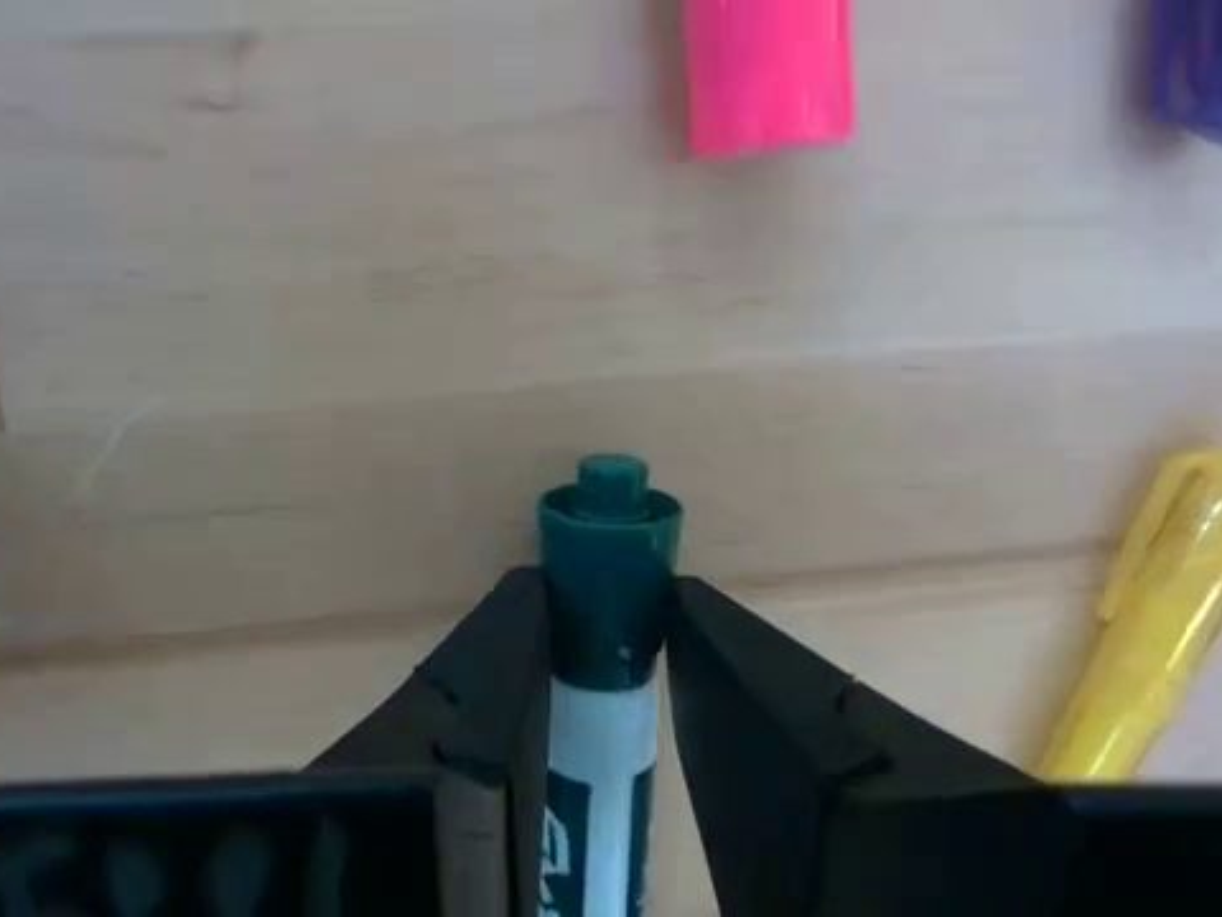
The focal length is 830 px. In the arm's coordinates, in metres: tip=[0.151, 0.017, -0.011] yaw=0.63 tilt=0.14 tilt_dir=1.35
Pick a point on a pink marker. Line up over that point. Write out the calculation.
Pink marker: at (765, 72)
Going straight down, the gripper lands at: (618, 609)
Gap right in the image ≈ 0.010 m
Gap up in the image ≈ 0.063 m
Image right, in the arm's axes = (cos(yaw), sin(yaw)) = (cos(0.63), sin(0.63)) = (0.808, 0.589)
Image up, in the arm's axes = (-sin(yaw), cos(yaw)) = (-0.589, 0.808)
Move = gap right × image right + gap up × image up = 0.010 × (0.808, 0.589) + 0.063 × (-0.589, 0.808) = (-0.029, 0.057) m
Target = tip + move = (0.151, 0.017) + (-0.029, 0.057) = (0.122, 0.074) m
Distance to move = √((-0.029)² + 0.057²) = 0.064 m
Lined up before moving (within 0.02 m)? 0.064 ≥ 0.02, so no
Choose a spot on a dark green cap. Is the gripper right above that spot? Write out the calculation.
Dark green cap: at (607, 523)
Going straight down, the gripper lands at: (618, 609)
Gap right in the image ≈ -0.005 m
Gap up in the image ≈ 0.017 m
Image right, in the arm's axes = (cos(yaw), sin(yaw)) = (cos(0.63), sin(0.63)) = (0.808, 0.589)
Image up, in the arm's axes = (-sin(yaw), cos(yaw)) = (-0.589, 0.808)
Move = gap right × image right + gap up × image up = -0.005 × (0.808, 0.589) + 0.017 × (-0.589, 0.808) = (-0.014, 0.011) m
Target = tip + move = (0.151, 0.017) + (-0.014, 0.011) = (0.137, 0.028) m
Distance to move = √((-0.014)² + 0.011²) = 0.018 m
Lined up (within 0.02 m)? 0.018 < 0.02, so yes
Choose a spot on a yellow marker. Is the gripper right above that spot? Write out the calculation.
Yellow marker: at (1159, 599)
Going straight down, the gripper lands at: (618, 609)
Gap right in the image ≈ 0.068 m
Gap up in the image ≈ 0.003 m
Image right, in the arm's axes = (cos(yaw), sin(yaw)) = (cos(0.63), sin(0.63)) = (0.808, 0.589)
Image up, in the arm's axes = (-sin(yaw), cos(yaw)) = (-0.589, 0.808)
Move = gap right × image right + gap up × image up = 0.068 × (0.808, 0.589) + 0.003 × (-0.589, 0.808) = (0.053, 0.042) m
Target = tip + move = (0.151, 0.017) + (0.053, 0.042) = (0.204, 0.059) m
Distance to move = √(0.053² + 0.042²) = 0.068 m
Lined up (within 0.02 m)? 0.068 ≥ 0.02, so no
